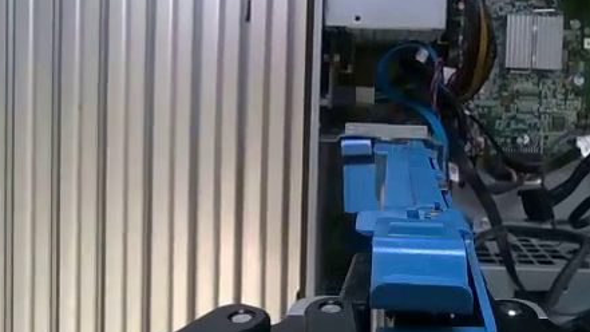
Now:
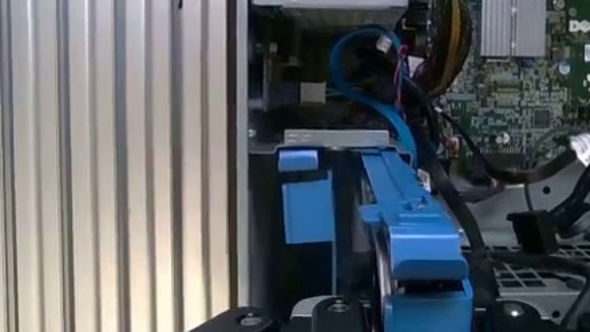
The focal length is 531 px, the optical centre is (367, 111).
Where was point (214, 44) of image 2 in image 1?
[276, 53]
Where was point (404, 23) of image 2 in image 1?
[440, 38]
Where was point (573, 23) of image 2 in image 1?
[587, 41]
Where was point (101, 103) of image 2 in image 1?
[179, 100]
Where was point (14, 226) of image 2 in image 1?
[104, 202]
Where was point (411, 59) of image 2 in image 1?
[445, 70]
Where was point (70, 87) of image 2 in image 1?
[154, 86]
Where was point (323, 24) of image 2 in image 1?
[374, 40]
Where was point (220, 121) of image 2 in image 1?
[279, 118]
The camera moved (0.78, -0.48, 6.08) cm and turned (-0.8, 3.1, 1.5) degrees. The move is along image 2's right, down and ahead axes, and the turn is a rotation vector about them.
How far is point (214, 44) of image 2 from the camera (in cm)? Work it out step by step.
In image 1: (276, 53)
Lens distortion: small
Corrected for the turn = (276, 53) rotated by (0.8, -3.1, -1.5) degrees = (244, 48)
Disparity in x = 244 − 214 = 30 px
Pixels from centre = 244 − 367 = -123 px
Depth = (focal length × move right − pixels from centre × move ahead) / disparity = (531 × 0.78 − (-123) × 6.08) / 30 = (414.18 − (-747.84)) / 30 = 1162.02 / 30 = 38.7 cm
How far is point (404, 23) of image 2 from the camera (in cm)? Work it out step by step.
In image 1: (440, 38)
Lens distortion: small
Corrected for the turn = (440, 38) rotated by (0.8, -3.1, -1.5) degrees = (409, 29)
Disparity in y = 29 − 23 = 6 px, too small to triangulate
Estimated depth ≈ 34.8 cm
